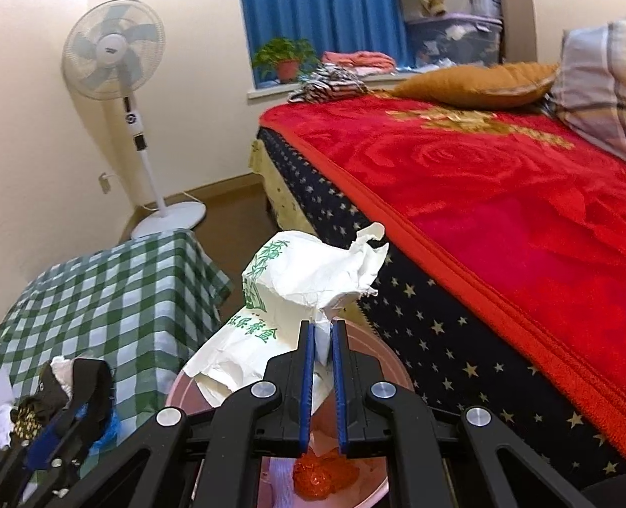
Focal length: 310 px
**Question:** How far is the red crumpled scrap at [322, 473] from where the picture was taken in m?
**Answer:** 0.38 m

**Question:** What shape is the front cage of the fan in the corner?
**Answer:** The fan's front cage is round.

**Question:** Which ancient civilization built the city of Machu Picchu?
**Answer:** The Inca

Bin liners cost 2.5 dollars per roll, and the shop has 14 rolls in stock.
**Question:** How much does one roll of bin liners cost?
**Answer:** 2.5 dollars

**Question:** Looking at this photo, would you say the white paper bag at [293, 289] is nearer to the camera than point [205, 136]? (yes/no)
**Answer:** Yes

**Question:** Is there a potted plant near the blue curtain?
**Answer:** Yes, there is.

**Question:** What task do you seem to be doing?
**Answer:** Putting crumpled trash in a bin

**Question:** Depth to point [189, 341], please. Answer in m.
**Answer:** 0.38 m

